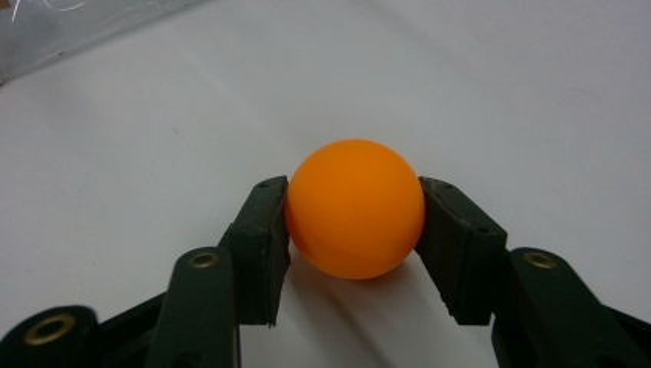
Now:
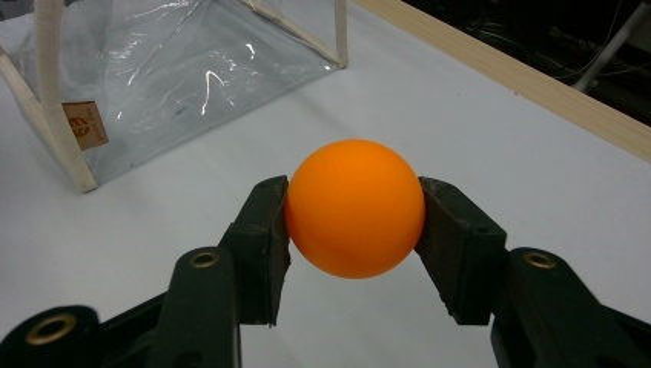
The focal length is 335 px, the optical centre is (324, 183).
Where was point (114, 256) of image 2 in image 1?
[22, 191]
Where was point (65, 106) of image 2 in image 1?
out of view
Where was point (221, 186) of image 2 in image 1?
[202, 88]
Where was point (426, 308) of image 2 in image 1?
hidden
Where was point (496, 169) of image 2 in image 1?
[623, 78]
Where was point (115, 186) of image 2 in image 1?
[34, 83]
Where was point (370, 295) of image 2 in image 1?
hidden
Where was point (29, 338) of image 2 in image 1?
on the gripper
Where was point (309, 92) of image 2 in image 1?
out of view
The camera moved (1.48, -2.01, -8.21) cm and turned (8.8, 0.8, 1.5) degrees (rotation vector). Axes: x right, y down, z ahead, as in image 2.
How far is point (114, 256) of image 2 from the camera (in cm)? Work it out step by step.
In image 1: (22, 191)
Lens distortion: small
Without the rotation = (22, 191) rotated by (-8.8, -0.8, -1.5) degrees = (9, 252)
Disparity in x = 9 − 114 = -105 px
Pixels from centre = 9 − 324 = -315 px
Depth = (focal length × move right − pixels from centre × move ahead) / disparity = (335 × 1.48 − (-315) × (-8.21)) / (-105) = (495.8 − 2586.15) / (-105) = -2090.35 / (-105) = 19.9 cm
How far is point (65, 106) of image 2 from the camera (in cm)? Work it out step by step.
In image 1: out of view, so can't triangulate
Depth ≈ 20.2 cm
